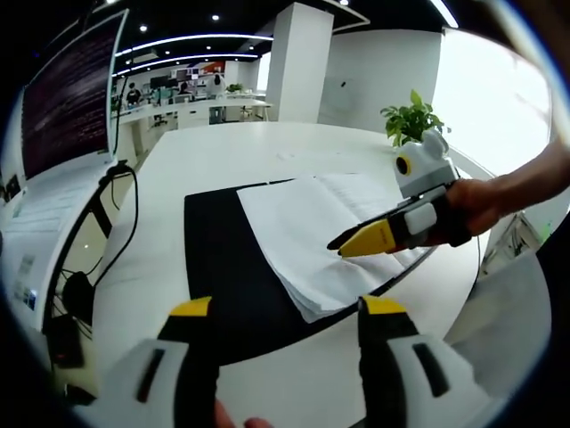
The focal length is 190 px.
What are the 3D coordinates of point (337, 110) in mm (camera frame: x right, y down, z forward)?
(931, -1930, 3026)

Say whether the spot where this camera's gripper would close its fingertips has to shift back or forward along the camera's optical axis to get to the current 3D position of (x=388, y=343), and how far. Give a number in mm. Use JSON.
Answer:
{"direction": "back", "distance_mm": 62}

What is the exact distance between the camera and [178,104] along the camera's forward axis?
213.5cm

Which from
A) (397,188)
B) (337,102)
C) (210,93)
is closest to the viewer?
(397,188)

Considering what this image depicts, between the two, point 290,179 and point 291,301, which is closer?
point 291,301

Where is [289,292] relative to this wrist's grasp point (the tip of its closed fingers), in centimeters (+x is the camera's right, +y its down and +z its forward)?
(-0.1, 3.6, 9.9)

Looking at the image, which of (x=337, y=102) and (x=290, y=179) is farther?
(x=337, y=102)

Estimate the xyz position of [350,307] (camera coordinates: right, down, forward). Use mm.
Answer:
(79, 116, 204)

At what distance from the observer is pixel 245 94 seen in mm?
4450

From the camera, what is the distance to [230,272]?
22.8 cm

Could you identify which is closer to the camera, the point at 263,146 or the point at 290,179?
the point at 290,179

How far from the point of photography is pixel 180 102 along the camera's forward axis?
273.1cm

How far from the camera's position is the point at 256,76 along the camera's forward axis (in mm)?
5792

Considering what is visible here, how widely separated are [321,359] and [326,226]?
210 mm

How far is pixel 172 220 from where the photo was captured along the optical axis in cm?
28.9

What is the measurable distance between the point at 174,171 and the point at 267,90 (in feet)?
9.762

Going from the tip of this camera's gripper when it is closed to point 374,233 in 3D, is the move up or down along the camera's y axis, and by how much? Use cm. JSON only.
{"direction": "up", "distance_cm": 4.0}

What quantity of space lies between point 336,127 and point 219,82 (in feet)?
12.329

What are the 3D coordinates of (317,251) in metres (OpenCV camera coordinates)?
(0.045, 0.054, 0.269)

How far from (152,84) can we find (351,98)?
516.6cm

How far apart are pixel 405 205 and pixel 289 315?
0.190 metres

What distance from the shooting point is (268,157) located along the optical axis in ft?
1.806

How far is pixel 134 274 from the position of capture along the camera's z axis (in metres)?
0.191

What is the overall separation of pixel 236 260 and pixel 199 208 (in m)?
0.143

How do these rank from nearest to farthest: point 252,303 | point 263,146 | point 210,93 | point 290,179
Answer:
1. point 252,303
2. point 290,179
3. point 263,146
4. point 210,93

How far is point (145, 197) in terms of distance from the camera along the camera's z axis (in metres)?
0.332

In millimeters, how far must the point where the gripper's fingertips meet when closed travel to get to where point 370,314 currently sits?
53
